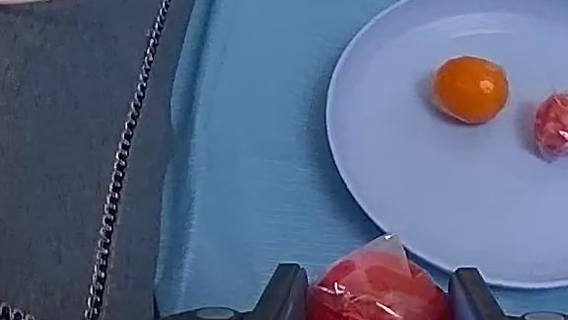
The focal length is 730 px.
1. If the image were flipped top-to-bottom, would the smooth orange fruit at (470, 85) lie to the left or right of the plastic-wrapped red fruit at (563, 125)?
Left.
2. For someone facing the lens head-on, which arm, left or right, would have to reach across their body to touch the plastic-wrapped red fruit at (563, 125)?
Right.
